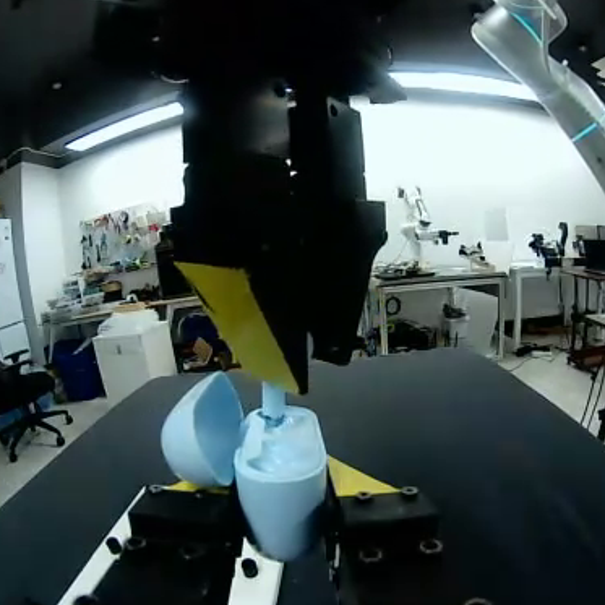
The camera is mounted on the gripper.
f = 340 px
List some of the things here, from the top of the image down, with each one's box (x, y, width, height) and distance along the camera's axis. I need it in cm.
1. white workbench: [509, 263, 57, 87]; 233.0 cm
2. white workbench: [373, 269, 135, 91]; 207.8 cm
3. white workbench: [44, 295, 157, 68]; 270.9 cm
4. white cabinet: [92, 321, 85, 83]; 211.6 cm
5. blue trash bin: [52, 339, 53, 62]; 261.0 cm

